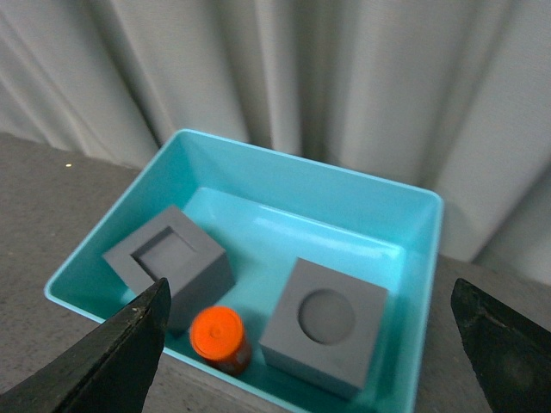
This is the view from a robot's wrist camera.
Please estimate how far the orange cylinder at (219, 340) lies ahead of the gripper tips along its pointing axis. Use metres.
0.119 metres ahead.
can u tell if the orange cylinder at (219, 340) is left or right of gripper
From what I can see, left.
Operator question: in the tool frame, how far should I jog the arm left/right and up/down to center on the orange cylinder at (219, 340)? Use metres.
It's 0.056 metres left and 0.169 metres down in the gripper's frame.
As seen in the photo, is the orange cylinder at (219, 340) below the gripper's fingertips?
Yes.
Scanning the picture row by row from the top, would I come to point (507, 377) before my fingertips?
No.
